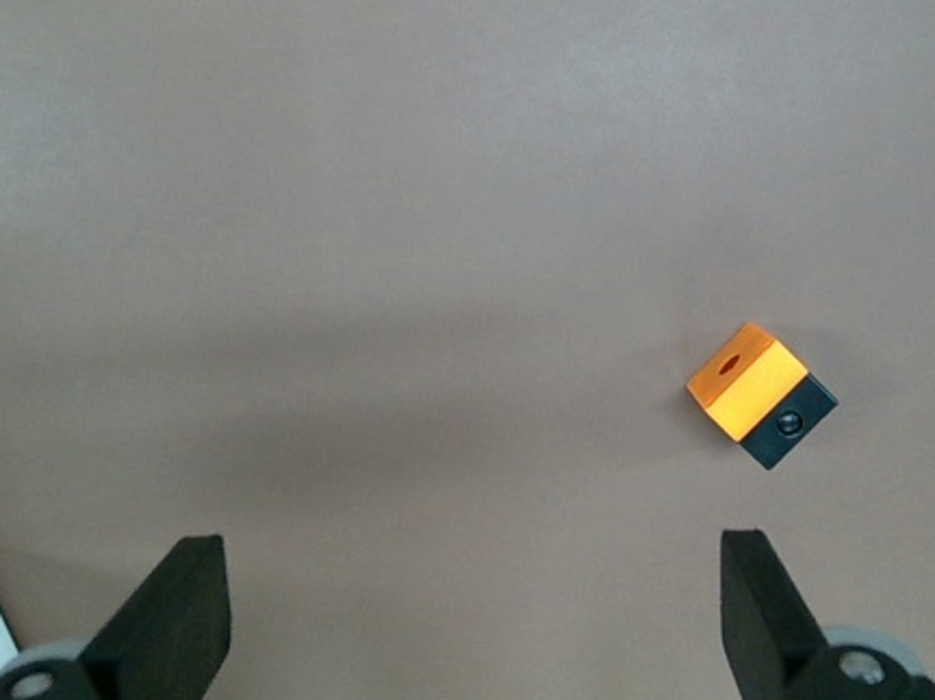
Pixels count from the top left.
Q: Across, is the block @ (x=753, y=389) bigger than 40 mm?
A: Yes
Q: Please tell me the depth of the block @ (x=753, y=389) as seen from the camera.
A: 588 mm
